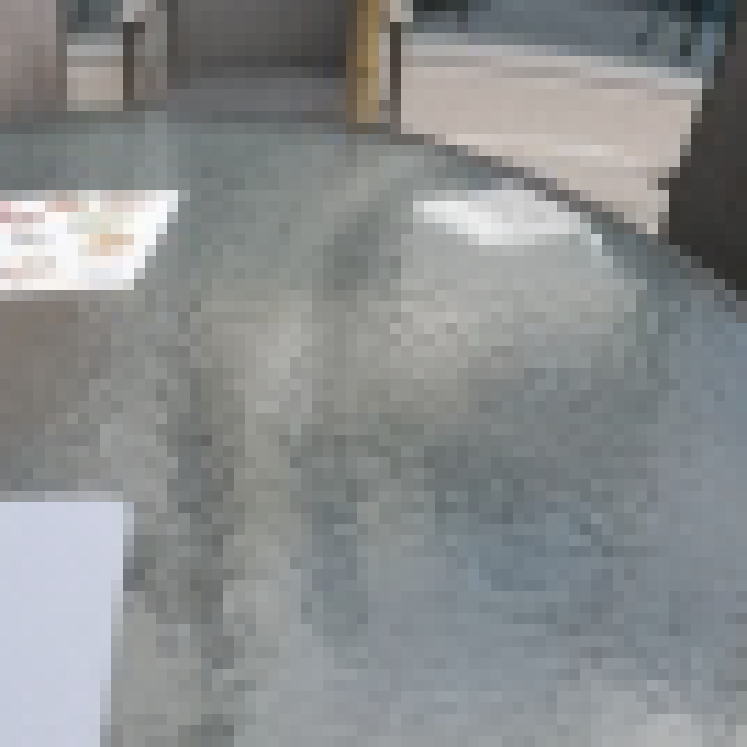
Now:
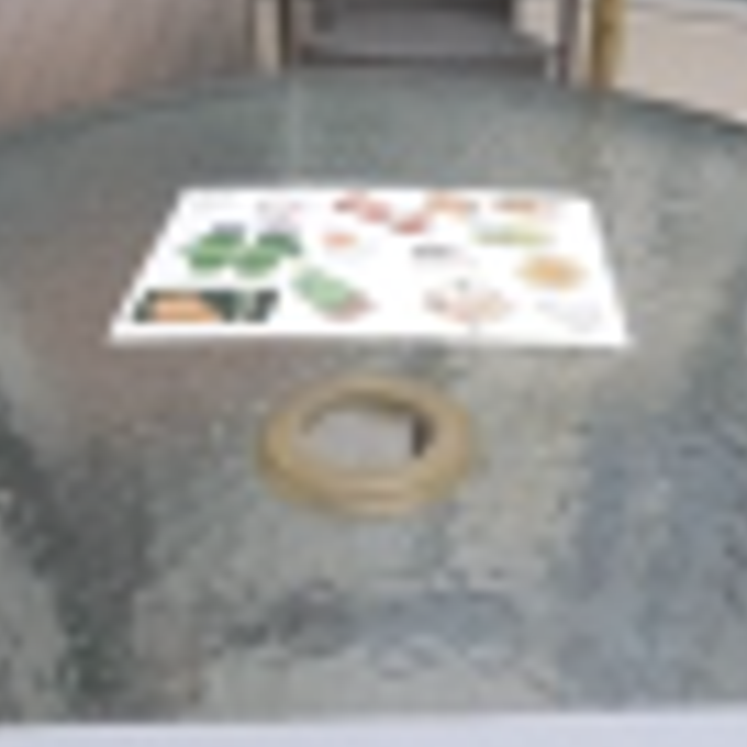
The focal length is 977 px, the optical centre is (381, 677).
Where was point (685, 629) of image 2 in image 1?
[52, 457]
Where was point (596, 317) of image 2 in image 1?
[117, 270]
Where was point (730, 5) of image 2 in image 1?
[580, 62]
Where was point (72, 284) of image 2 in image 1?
out of view
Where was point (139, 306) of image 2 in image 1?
out of view
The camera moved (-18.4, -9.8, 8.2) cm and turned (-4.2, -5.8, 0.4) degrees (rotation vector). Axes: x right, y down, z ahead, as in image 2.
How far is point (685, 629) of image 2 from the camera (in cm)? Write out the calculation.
Same point in image 1: (52, 457)
Lens distortion: too large to triangulate
Estimated depth ≈ 28.2 cm
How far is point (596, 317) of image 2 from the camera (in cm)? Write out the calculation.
Same point in image 1: (117, 270)
Lens distortion: too large to triangulate
Estimated depth ≈ 39.0 cm
